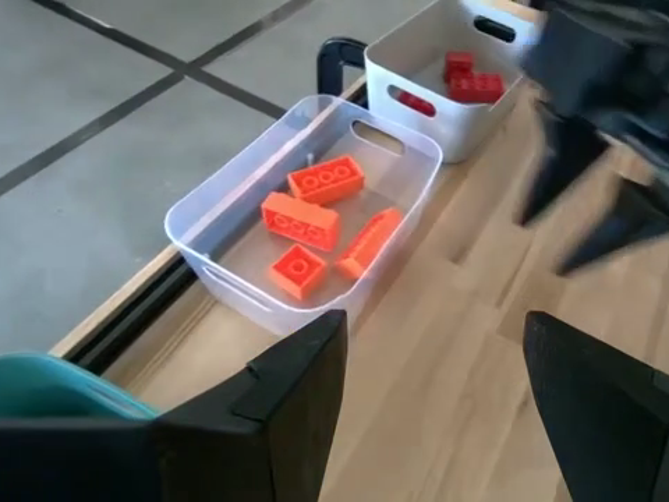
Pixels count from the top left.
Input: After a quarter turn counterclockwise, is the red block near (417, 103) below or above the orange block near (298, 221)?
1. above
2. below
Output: 1. above
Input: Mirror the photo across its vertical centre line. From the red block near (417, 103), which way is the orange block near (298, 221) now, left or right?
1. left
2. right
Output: 2. right
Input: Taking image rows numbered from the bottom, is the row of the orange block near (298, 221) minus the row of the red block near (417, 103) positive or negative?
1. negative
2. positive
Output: 1. negative
